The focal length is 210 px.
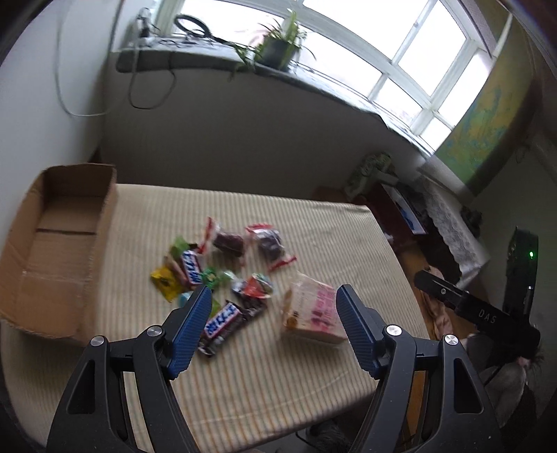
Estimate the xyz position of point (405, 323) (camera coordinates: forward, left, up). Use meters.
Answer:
(0.360, -0.274, -0.190)

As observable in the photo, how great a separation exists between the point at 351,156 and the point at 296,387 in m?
0.907

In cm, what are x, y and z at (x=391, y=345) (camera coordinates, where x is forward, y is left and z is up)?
(6.7, -4.7, -4.5)

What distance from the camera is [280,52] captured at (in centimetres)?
49.2

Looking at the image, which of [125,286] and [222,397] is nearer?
[222,397]

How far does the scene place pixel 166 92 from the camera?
484mm

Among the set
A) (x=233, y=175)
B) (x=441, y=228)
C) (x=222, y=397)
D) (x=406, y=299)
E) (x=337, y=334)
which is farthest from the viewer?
(x=441, y=228)

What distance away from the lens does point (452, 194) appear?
1.240 meters

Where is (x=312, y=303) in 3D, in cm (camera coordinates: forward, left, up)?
(27.2, -5.0, -9.4)

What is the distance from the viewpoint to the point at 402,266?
0.882 metres

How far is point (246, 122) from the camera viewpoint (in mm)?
652

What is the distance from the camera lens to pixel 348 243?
44.1 cm

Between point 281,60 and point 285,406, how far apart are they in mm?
828

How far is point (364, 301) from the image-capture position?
358 mm

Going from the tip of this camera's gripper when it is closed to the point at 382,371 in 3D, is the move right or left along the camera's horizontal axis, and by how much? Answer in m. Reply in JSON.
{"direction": "right", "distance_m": 0.041}

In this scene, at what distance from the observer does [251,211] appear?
38.9 cm

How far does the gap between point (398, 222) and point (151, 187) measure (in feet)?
2.903

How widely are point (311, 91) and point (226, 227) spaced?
0.570 meters

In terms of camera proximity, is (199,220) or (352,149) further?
(352,149)

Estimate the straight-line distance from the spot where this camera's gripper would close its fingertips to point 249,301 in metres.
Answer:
0.159

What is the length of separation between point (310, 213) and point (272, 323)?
0.252m

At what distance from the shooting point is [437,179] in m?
1.083

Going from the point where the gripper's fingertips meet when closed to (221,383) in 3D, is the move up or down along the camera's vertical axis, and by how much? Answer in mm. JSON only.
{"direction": "down", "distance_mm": 141}

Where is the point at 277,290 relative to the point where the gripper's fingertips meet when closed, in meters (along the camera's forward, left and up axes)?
(0.181, -0.005, -0.051)

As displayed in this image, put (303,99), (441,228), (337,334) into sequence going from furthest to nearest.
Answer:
(441,228) > (303,99) > (337,334)

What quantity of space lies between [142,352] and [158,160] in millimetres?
777

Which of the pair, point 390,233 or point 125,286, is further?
point 390,233
